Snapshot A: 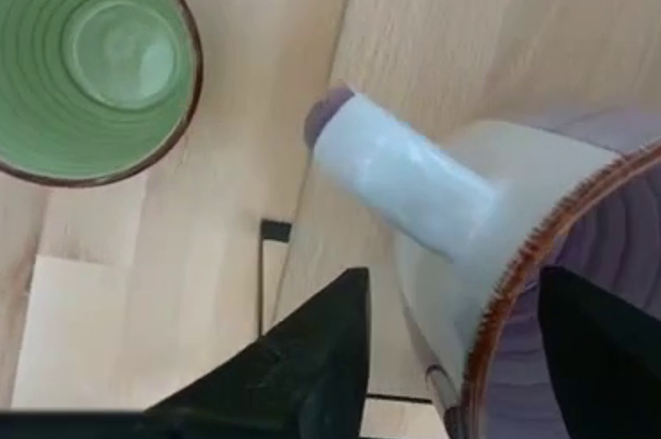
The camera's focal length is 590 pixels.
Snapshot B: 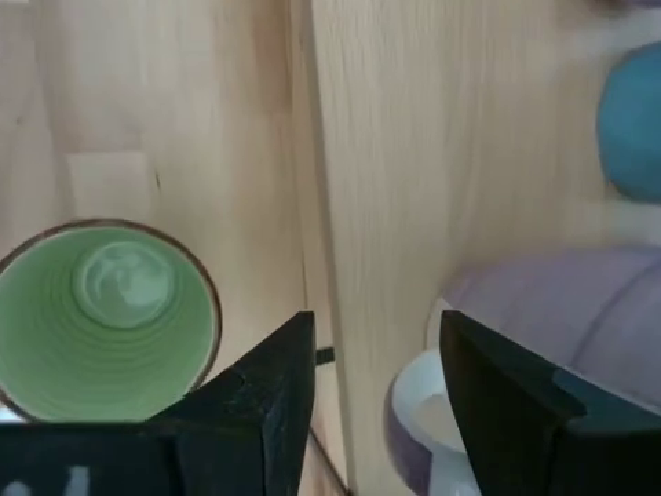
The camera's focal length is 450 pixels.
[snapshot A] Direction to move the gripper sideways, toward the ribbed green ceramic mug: left.
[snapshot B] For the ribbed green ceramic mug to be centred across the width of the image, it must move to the right.
